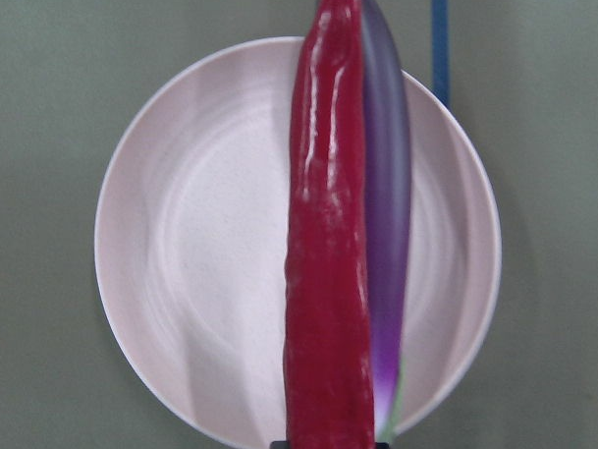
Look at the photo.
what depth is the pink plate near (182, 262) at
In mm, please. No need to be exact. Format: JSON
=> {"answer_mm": 285}
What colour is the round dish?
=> The round dish is pale pink.
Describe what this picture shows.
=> A long red pepper is seen up close above a round pale dish, with a long purple vegetable that looks like an eggplant beside it, on a grey surface.
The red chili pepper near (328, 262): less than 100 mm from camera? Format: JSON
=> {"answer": false}
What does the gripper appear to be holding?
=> It appears to be holding a long, shiny red pepper by its lower end.
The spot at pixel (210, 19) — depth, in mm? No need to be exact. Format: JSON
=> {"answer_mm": 305}
